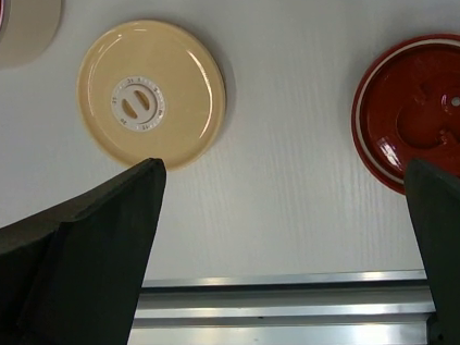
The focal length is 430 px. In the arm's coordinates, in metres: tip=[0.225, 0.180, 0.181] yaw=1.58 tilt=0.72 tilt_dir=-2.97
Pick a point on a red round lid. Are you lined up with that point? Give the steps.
Red round lid: pixel (439, 99)
Where the gripper would land if lowered straight down: (318, 103)
Error right in the picture ≈ 0.085 m
Error up in the picture ≈ 0.003 m
Picture right, in the arm's axes = (cos(yaw), sin(yaw)) = (cos(1.58), sin(1.58)) = (-0.009, 1.000)
Picture up, in the arm's axes = (-sin(yaw), cos(yaw)) = (-1.000, -0.009)
Move = error right * picture right + error up * picture up = 0.085 * (-0.009, 1.000) + 0.003 * (-1.000, -0.009) = (-0.004, 0.085) m
Goal = tip + move = (0.225, 0.180) + (-0.004, 0.085) = (0.221, 0.265) m
Distance to move = sqrt((-0.004)^2 + 0.085^2) = 0.085 m
Lined up (within 0.02 m)? 0.085 >= 0.02, so no
